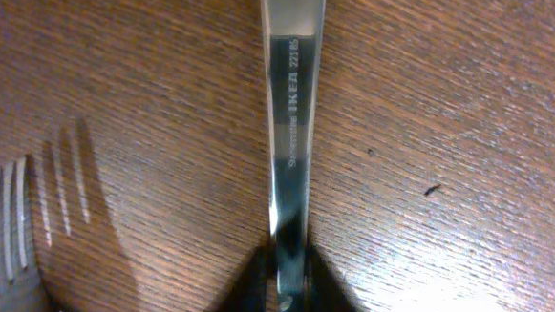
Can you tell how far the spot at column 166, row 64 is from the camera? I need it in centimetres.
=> about 8.4 centimetres
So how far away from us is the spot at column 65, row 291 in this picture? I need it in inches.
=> about 4.2 inches
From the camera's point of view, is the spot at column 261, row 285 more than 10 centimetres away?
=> no
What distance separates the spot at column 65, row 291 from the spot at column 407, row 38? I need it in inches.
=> about 5.2 inches
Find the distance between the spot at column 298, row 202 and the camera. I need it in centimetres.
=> about 9.0 centimetres
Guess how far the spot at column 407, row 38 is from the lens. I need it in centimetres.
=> about 8.0 centimetres
